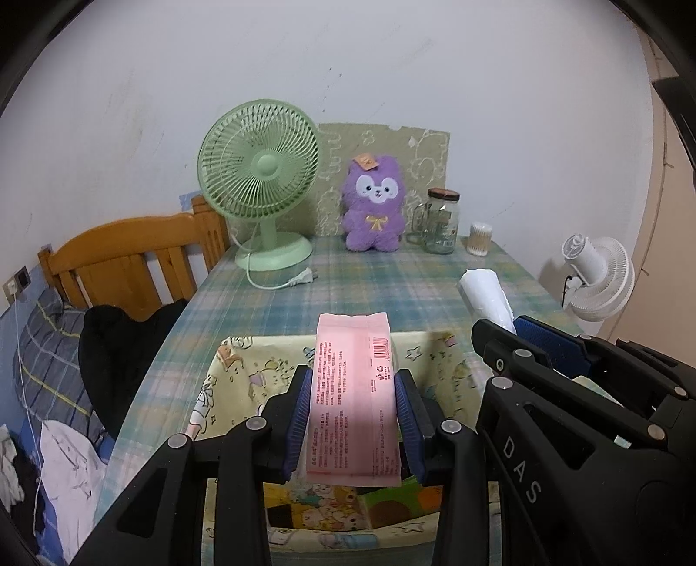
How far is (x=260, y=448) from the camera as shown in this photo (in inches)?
2.74

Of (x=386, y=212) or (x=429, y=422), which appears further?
(x=386, y=212)

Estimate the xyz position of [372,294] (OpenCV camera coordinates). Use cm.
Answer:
(3.6, -1.7, 44.1)

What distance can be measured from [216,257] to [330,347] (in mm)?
607

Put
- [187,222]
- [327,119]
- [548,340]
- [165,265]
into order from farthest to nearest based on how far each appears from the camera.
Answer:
[165,265] > [187,222] > [327,119] > [548,340]

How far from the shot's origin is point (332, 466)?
9.4 centimetres

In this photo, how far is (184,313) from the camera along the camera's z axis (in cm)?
39.3

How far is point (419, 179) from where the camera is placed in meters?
0.59

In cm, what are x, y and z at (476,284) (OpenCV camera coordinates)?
(7.3, -1.2, 14.4)

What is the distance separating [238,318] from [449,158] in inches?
23.22

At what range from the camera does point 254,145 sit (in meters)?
0.35

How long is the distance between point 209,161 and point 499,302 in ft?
1.38

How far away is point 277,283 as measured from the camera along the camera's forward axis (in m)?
0.47

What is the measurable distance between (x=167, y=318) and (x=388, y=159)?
76.0cm

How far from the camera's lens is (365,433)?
0.10m

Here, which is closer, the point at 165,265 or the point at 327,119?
the point at 327,119

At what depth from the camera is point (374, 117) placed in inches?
19.61

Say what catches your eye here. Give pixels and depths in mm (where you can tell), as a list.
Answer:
- white fan (596, 279)
- yellow cartoon-print fabric basket (235, 362): 206 mm
- purple plush toy (373, 205): 529 mm
- glass jar (442, 220)
- table (370, 283): 468 mm
- flat pink packet (353, 348): 132 mm
